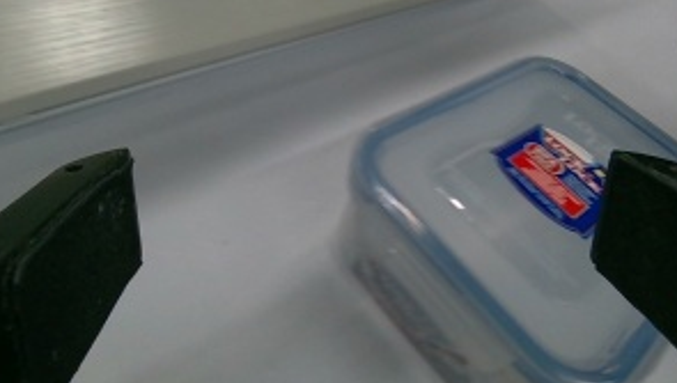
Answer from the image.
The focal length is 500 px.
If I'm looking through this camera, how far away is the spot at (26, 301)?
2.4 in.
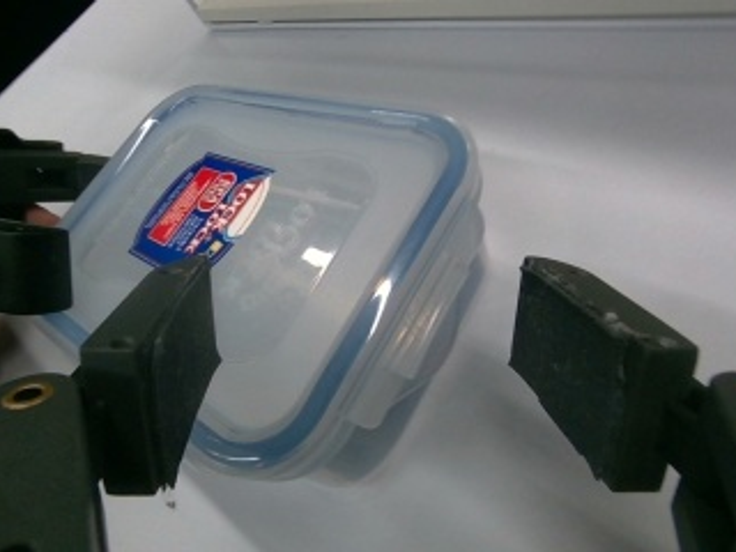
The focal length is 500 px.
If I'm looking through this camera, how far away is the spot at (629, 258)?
5.2 in.
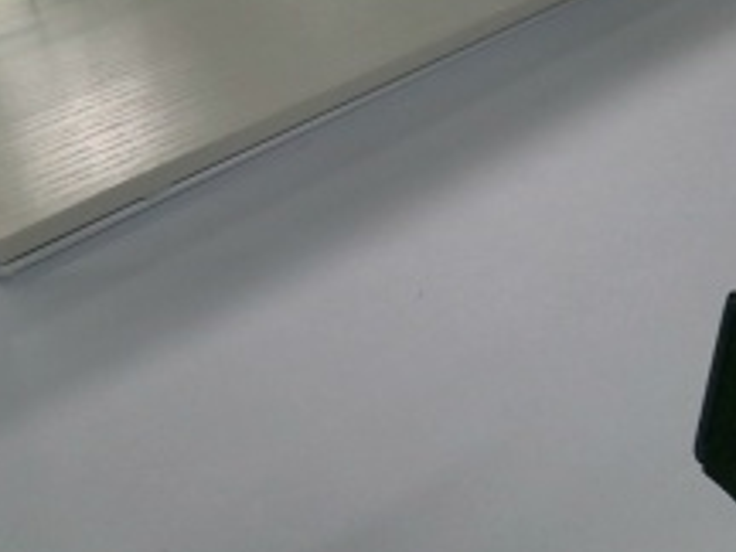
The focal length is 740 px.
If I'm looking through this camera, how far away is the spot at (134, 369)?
7.7 in.
